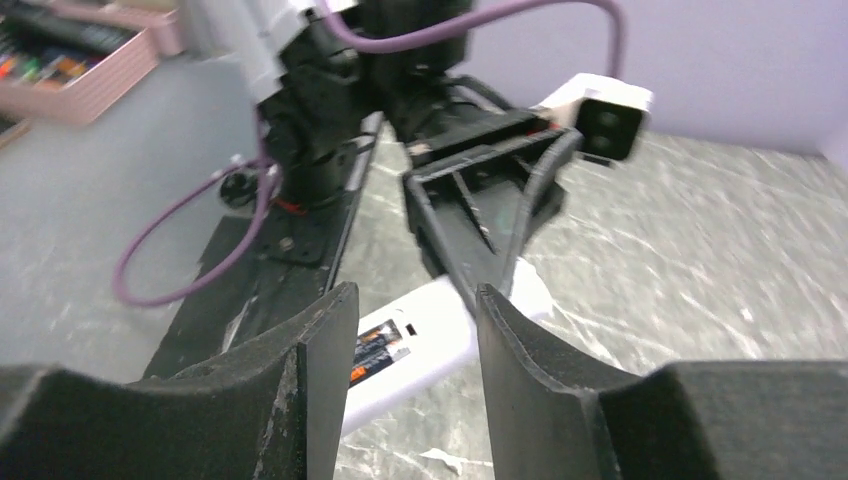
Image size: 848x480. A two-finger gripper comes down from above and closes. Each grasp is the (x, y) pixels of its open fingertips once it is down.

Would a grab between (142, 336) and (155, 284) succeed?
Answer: Yes

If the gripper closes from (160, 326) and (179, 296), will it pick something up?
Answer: Yes

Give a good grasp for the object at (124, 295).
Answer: [[175, 289], [204, 329]]

